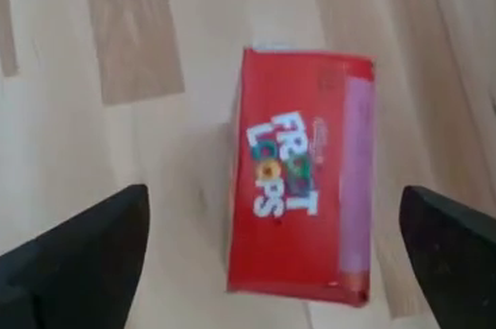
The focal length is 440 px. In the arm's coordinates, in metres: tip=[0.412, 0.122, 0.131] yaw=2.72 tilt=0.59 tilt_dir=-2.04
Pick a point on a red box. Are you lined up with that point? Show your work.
Red box: pixel (302, 184)
Going straight down, the gripper lands at: (275, 206)
Error right in the image ~ 0.007 m
Error up in the image ~ 0.006 m
Image right, in the arm's axes = (cos(yaw), sin(yaw)) = (cos(2.72), sin(2.72)) = (-0.912, 0.409)
Image up, in the arm's axes = (-sin(yaw), cos(yaw)) = (-0.409, -0.912)
Move = error right * image right + error up * image up = 0.007 * (-0.912, 0.409) + 0.006 * (-0.409, -0.912) = (-0.009, -0.003) m
New position = tip + move = (0.412, 0.122) + (-0.009, -0.003) = (0.403, 0.119) m
Distance to move = sqrt((-0.009)**2 + (-0.003)**2) = 0.009 m
Lined up (within 0.02 m)? 0.009 < 0.02, so yes
